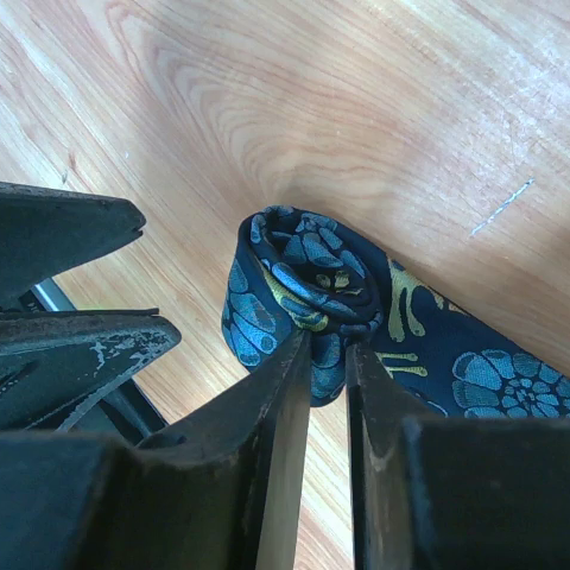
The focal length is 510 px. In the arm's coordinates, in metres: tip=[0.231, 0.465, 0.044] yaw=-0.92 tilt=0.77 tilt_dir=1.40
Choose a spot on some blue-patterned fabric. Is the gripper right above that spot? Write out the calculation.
Blue-patterned fabric: at (316, 279)
Where the gripper would land: (327, 343)
Offset right in the picture ≈ -0.005 m
Offset up in the picture ≈ 0.019 m
Picture right, in the arm's axes = (cos(yaw), sin(yaw)) = (cos(-0.92), sin(-0.92)) = (0.606, -0.796)
Picture up, in the arm's axes = (-sin(yaw), cos(yaw)) = (0.796, 0.606)
Move = offset right × picture right + offset up × picture up = -0.005 × (0.606, -0.796) + 0.019 × (0.796, 0.606) = (0.012, 0.015) m
New position = tip + move = (0.231, 0.465) + (0.012, 0.015) = (0.243, 0.480) m
Distance to move = √(0.012² + 0.015²) = 0.019 m
Lined up (within 0.02 m)? 0.019 < 0.02, so yes
